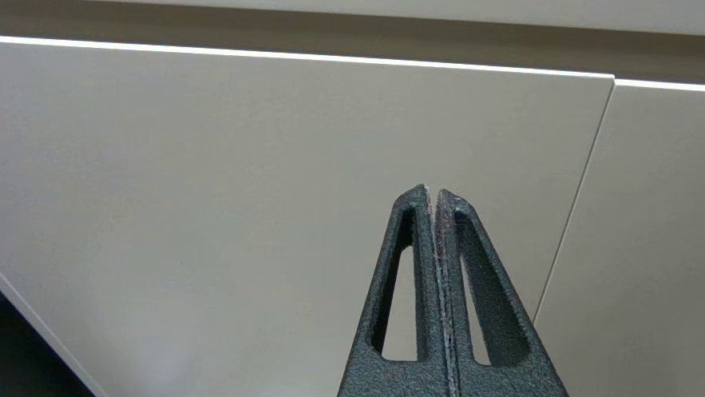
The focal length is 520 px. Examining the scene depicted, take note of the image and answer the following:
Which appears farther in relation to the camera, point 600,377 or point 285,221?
point 600,377

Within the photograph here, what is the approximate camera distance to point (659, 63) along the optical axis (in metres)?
0.265

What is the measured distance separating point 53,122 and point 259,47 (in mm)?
178

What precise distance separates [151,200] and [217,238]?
0.060 m

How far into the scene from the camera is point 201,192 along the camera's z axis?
1.342ft

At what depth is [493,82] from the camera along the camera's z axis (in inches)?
11.47

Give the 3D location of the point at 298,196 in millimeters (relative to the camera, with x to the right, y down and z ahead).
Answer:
(-39, -1, 390)

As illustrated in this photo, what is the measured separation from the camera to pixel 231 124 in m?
0.353

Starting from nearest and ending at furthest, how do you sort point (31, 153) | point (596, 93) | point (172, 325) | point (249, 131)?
1. point (596, 93)
2. point (249, 131)
3. point (31, 153)
4. point (172, 325)

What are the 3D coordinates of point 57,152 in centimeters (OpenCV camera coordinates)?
(-22.2, -3.4, 41.0)

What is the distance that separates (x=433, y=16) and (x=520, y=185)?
0.425 ft

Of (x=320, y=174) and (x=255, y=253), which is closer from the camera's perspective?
(x=320, y=174)

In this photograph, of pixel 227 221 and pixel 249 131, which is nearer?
pixel 249 131

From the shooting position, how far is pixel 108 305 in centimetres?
57.1

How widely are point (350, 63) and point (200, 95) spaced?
0.341 feet

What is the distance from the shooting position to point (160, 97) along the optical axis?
1.146ft

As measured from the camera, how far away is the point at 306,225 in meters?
0.411

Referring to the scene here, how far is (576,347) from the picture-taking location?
458 millimetres

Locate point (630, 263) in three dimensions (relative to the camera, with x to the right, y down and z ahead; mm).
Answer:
(206, 48, 367)

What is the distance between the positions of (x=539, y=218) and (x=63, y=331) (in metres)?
0.562

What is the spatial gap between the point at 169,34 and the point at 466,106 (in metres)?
0.181

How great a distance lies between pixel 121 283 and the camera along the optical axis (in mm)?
532

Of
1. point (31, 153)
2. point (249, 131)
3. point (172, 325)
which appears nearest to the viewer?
point (249, 131)
